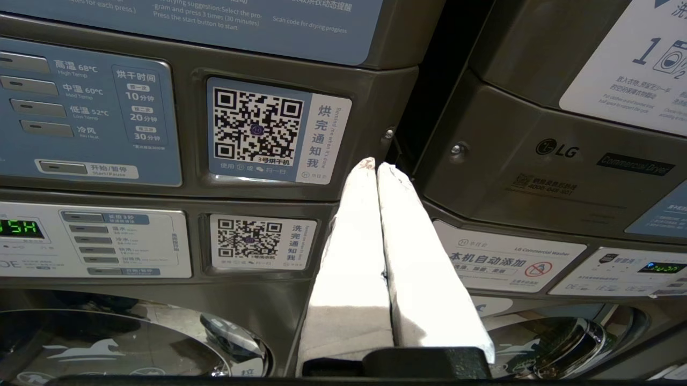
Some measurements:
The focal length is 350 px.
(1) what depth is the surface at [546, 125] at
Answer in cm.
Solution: Somewhere near 28.0 centimeters.
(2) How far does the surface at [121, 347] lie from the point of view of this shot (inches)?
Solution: About 20.1 inches from the camera.
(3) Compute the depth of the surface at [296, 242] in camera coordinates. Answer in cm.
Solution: That's 36.5 centimeters.
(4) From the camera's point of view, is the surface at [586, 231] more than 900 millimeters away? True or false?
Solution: false
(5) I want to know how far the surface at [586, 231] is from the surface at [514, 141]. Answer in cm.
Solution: Straight line: 17.3 centimeters.
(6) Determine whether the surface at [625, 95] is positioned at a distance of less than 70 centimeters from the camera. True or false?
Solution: true
